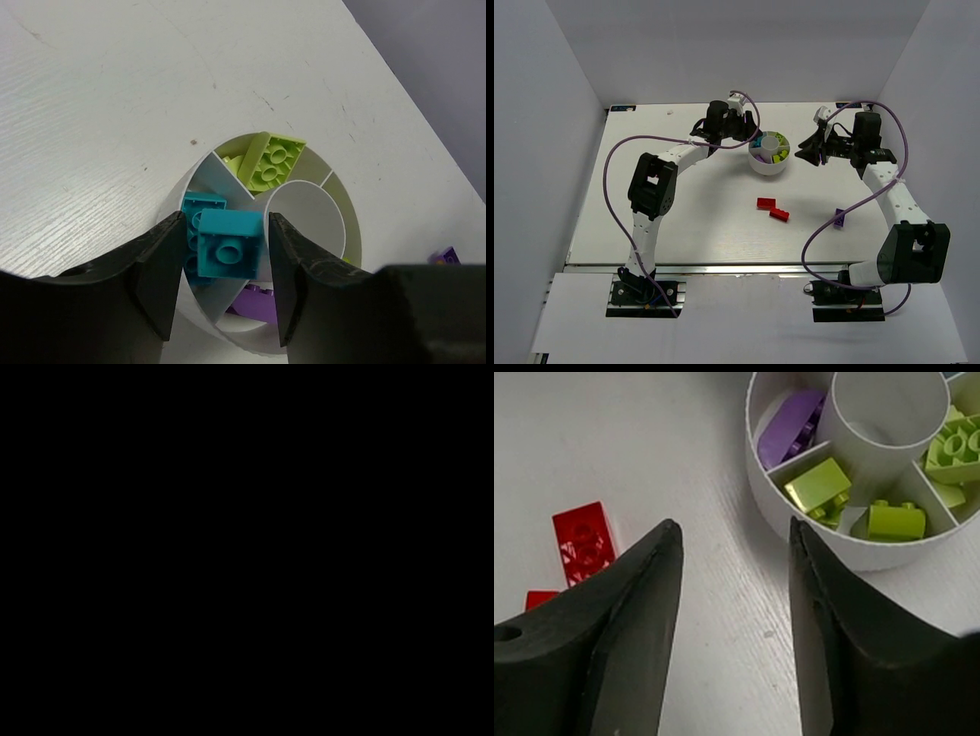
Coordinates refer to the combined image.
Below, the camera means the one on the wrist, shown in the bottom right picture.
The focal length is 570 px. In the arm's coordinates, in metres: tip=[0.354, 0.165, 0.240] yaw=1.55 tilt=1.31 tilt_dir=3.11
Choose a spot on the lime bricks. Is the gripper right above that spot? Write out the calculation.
Lime bricks: pixel (970, 443)
Going straight down, the gripper lands at: (728, 643)
Error right in the image ≈ 0.131 m
Error up in the image ≈ 0.097 m
Image right, in the arm's axes = (cos(yaw), sin(yaw)) = (cos(1.55), sin(1.55)) = (0.021, 1.000)
Image up, in the arm's axes = (-sin(yaw), cos(yaw)) = (-1.000, 0.021)
Move = error right × image right + error up × image up = 0.131 × (0.021, 1.000) + 0.097 × (-1.000, 0.021) = (-0.094, 0.133) m
New position = tip + move = (0.354, 0.165) + (-0.094, 0.133) = (0.260, 0.298) m
Distance to move = √((-0.094)² + 0.133²) = 0.163 m
Lined up (within 0.02 m)? 0.163 ≥ 0.02, so no
